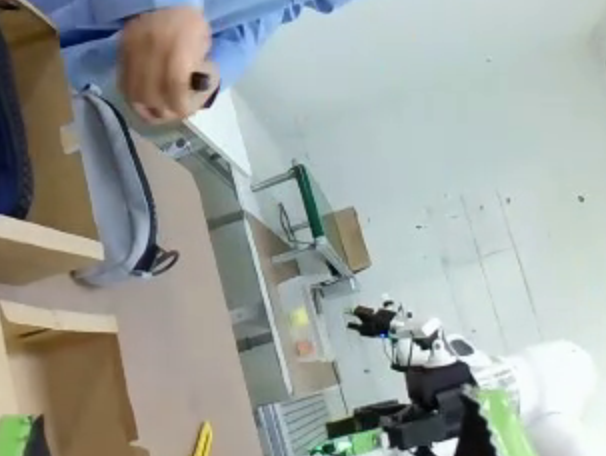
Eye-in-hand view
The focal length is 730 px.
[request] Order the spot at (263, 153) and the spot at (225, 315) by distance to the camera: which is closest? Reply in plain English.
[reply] I'd say the spot at (225, 315).
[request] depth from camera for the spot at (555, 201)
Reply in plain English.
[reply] Depth: 3.62 m.
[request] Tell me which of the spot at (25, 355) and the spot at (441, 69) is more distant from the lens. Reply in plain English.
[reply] Probably the spot at (441, 69).
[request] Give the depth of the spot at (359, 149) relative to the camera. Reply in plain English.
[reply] It's about 3.86 m away.
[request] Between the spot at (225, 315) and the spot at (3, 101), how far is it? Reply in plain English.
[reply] I'd say 0.76 m.
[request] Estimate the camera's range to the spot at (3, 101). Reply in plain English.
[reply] That's 0.54 m.
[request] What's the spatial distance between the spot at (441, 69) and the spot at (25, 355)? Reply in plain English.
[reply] Approximately 3.40 m.
